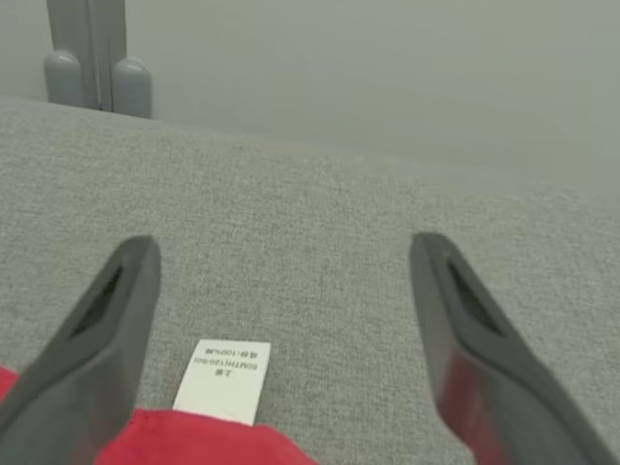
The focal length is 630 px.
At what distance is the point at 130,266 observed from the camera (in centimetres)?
9.6

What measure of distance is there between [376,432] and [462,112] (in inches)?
18.92

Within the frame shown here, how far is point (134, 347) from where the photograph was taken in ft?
0.29

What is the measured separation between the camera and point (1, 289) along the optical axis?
233 millimetres

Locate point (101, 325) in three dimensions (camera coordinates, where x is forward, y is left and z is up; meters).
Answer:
(0.085, 0.029, -0.013)

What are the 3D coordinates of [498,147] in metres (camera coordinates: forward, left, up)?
(0.670, -0.195, 0.090)

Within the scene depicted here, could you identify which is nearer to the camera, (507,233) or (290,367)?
(290,367)

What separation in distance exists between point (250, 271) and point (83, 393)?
19.0 centimetres

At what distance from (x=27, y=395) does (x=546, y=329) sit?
24.2cm

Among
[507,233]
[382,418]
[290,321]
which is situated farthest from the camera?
[507,233]

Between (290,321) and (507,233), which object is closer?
(290,321)

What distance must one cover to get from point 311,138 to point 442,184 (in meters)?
0.34

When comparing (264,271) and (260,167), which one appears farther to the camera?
(260,167)

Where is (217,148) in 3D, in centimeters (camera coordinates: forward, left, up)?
(33.7, 5.1, 4.6)

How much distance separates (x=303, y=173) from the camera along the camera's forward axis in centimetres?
33.0

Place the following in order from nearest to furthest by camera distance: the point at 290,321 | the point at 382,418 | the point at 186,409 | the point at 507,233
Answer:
the point at 186,409 < the point at 382,418 < the point at 290,321 < the point at 507,233

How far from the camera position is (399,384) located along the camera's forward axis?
0.24 meters

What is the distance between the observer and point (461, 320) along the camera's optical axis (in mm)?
90

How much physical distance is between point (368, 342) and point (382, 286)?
33 mm

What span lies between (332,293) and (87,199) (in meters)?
0.12

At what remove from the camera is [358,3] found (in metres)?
0.57

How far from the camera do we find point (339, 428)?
0.22 metres

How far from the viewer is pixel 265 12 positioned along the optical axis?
22.82 inches
